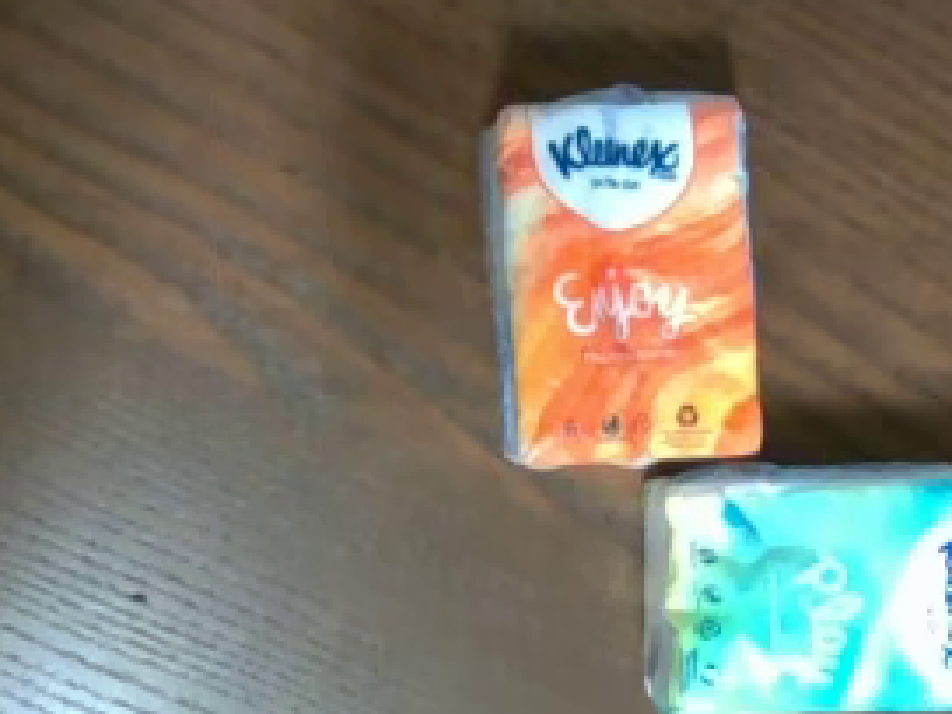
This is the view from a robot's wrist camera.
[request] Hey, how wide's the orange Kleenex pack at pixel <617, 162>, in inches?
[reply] 2.1 in
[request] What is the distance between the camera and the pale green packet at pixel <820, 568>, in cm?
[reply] 23.6 cm
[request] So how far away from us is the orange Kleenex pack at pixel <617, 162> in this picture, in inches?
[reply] 9.0 in
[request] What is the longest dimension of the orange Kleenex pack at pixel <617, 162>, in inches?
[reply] 2.9 in
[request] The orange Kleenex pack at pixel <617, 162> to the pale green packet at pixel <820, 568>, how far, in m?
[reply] 0.093 m
